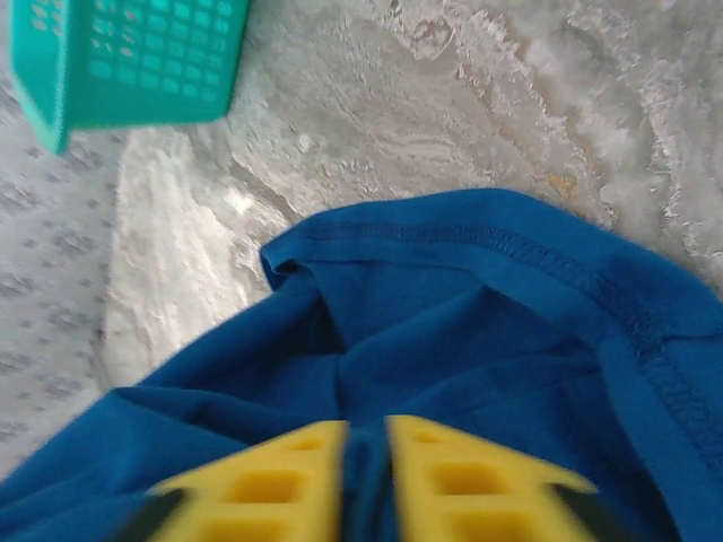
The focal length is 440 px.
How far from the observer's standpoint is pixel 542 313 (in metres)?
0.13

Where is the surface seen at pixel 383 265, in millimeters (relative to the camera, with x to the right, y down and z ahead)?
(9, -2, 184)

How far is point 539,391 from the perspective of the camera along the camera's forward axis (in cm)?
13.7

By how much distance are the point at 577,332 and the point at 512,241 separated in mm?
35

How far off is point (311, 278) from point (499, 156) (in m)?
0.10

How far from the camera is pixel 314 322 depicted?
201 mm

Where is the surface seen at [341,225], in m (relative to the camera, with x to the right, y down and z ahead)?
(-0.009, -0.020, 0.196)

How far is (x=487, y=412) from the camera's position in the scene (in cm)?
14.2

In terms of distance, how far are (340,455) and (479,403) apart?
0.245 feet

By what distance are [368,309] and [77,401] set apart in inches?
26.81

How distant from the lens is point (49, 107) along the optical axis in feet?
0.97

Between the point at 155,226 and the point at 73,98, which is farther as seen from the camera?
the point at 155,226

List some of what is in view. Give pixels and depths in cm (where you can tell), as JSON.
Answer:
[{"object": "blue shirt", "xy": [475, 294], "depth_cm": 15.3}, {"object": "teal mesh basket", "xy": [124, 51]}]

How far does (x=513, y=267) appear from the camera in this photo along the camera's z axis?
0.14 metres

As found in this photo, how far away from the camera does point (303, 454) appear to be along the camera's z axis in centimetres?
7.4

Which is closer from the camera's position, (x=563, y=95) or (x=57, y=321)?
(x=563, y=95)

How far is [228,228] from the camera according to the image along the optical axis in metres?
0.32

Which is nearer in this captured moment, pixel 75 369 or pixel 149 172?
pixel 149 172
